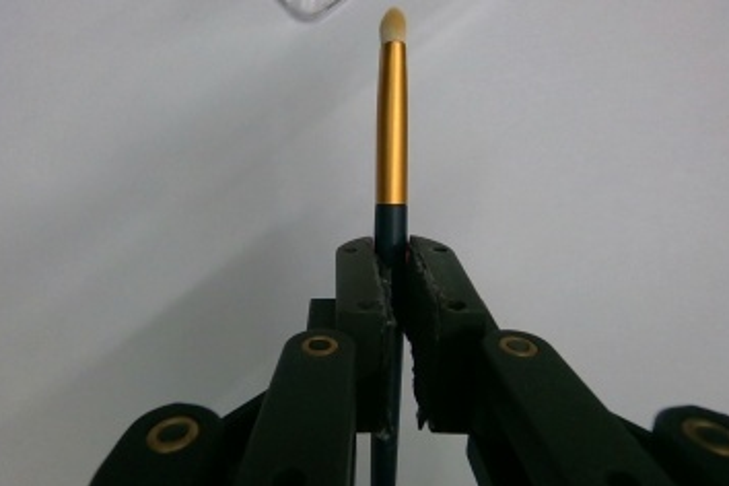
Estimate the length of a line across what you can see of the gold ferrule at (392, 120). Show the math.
True size ≈ 3.2 cm
Edges: (392, 42), (392, 202)
Apparent size = 202 - 42 = 160 px
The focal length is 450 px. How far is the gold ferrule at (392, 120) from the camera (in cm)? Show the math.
Depth = focal length · true size / apparent size = 450 · 3.2 / 160 = 9.0 cm
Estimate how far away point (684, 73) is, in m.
0.19
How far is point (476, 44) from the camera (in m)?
0.19
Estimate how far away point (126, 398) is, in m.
0.15
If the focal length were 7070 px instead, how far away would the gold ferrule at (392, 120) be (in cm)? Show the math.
Depth = focal length · true size / apparent size = 7070 · 3.2 / 160 = 141.4 cm
